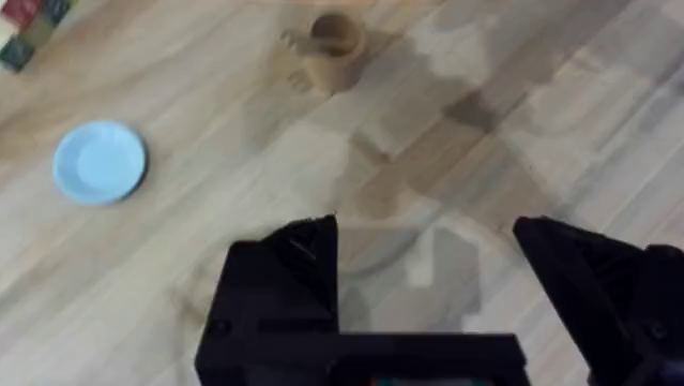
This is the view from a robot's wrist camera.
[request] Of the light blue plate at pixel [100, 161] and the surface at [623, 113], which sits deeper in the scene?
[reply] surface at [623, 113]
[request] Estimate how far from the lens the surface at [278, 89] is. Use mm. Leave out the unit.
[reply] 392
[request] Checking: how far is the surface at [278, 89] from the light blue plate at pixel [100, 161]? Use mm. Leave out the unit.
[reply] 180
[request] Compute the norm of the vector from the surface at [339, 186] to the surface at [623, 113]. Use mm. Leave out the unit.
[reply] 312
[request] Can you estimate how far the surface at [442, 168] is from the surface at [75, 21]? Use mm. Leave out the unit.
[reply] 397
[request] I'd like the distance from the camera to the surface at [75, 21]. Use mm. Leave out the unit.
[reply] 392
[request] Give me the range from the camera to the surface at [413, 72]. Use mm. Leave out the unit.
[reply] 407
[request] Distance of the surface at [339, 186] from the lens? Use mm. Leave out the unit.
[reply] 376
